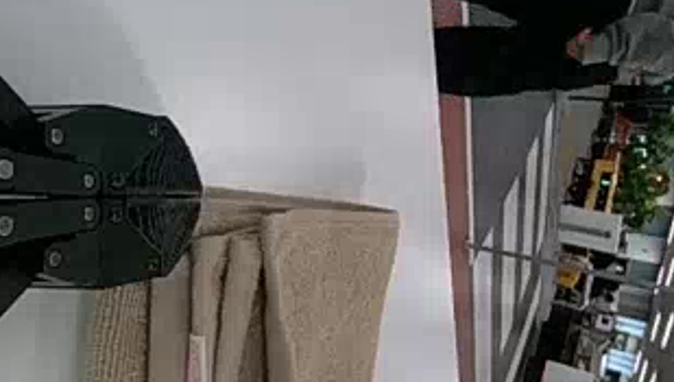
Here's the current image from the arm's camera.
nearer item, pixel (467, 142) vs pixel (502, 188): pixel (467, 142)
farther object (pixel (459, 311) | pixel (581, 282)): pixel (581, 282)
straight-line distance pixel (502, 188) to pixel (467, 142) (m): 1.37
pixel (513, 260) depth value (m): 5.47
